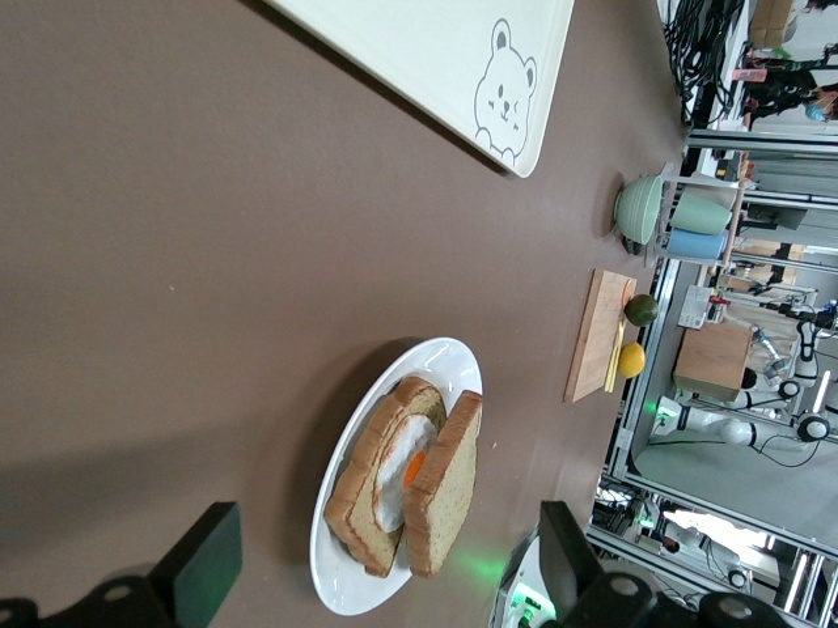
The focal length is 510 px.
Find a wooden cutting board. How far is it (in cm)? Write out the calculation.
Position in the image: (604, 308)
Endpoints: (585, 395), (615, 274)
Size in pixels = sqrt((615 - 585)^2 + (395 - 274)^2) = 125 px
True size ≈ 23.6 cm
Distance = focal length * true size / size in pixels = 510 * 23.6 / 125 = 96.3 cm
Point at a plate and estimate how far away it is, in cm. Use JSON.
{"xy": [440, 360], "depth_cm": 41.6}
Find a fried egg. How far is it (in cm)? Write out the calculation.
Position in the image: (414, 437)
Endpoints: (378, 525), (422, 414)
Size in pixels = sqrt((422 - 378)^2 + (525 - 414)^2) = 119 px
True size ≈ 8.7 cm
Distance = focal length * true size / size in pixels = 510 * 8.7 / 119 = 37.3 cm
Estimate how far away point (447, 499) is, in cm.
38.9
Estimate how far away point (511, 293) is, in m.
0.576
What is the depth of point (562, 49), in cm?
50.6
